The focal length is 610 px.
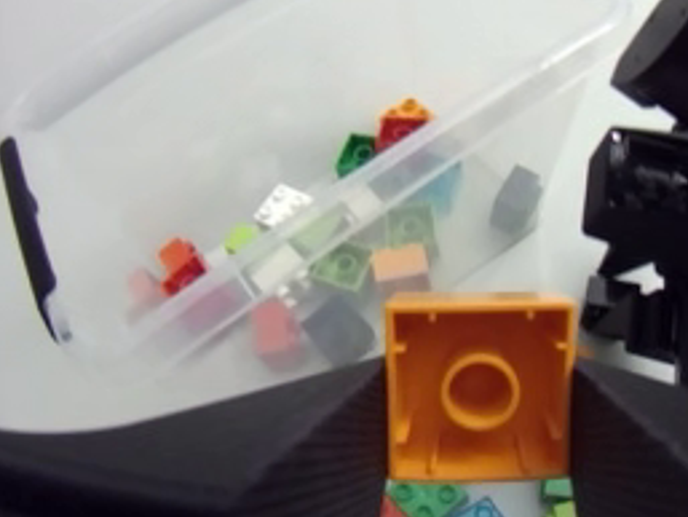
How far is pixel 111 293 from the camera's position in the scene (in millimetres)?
271

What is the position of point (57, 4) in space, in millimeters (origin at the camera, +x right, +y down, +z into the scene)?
(-280, -224, 490)

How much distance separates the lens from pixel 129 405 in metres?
0.382

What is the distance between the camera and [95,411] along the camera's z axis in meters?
0.385

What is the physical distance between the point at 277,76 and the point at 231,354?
0.187 meters

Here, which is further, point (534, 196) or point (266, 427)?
point (534, 196)

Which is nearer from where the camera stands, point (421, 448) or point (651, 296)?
point (421, 448)

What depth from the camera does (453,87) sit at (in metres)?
0.409

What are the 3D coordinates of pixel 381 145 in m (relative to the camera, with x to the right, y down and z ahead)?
(0.024, -0.076, 0.406)

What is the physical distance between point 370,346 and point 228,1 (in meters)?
0.215

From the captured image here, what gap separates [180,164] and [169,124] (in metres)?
0.031

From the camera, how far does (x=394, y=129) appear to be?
412mm

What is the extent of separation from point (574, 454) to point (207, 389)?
207 millimetres

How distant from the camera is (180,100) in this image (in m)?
0.341

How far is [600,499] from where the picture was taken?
7.5 cm

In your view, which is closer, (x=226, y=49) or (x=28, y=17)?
(x=226, y=49)

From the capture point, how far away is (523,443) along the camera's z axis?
0.098 metres
